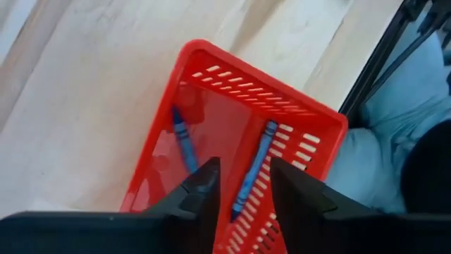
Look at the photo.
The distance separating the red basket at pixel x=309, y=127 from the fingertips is seven centimetres.
